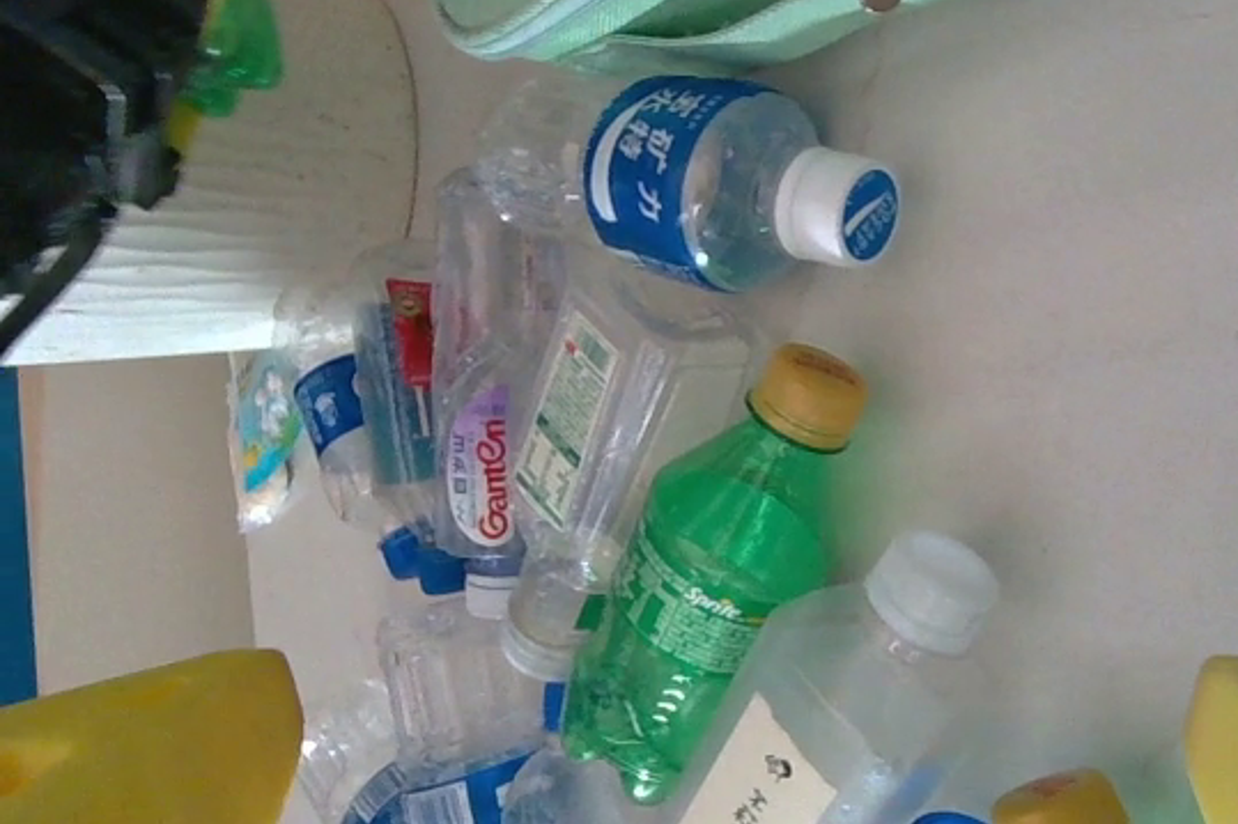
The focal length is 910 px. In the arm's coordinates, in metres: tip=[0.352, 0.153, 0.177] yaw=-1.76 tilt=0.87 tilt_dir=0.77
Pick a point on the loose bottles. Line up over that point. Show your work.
Loose bottles: at (577, 469)
Where the gripper would land: (1225, 514)
Error right in the image ≈ -0.175 m
Error up in the image ≈ 0.000 m
Image right, in the arm's axes = (cos(yaw), sin(yaw)) = (cos(-1.76), sin(-1.76)) = (-0.188, -0.982)
Image up, in the arm's axes = (-sin(yaw), cos(yaw)) = (0.982, -0.188)
Move = error right * image right + error up * image up = -0.175 * (-0.188, -0.982) + 0.000 * (0.982, -0.188) = (0.033, 0.172) m
Goal = tip + move = (0.352, 0.153) + (0.033, 0.172) = (0.385, 0.325) m
Length of the move = sqrt(0.033^2 + 0.172^2) = 0.175 m
Lined up already (within 0.02 m)? 0.175 >= 0.02, so no
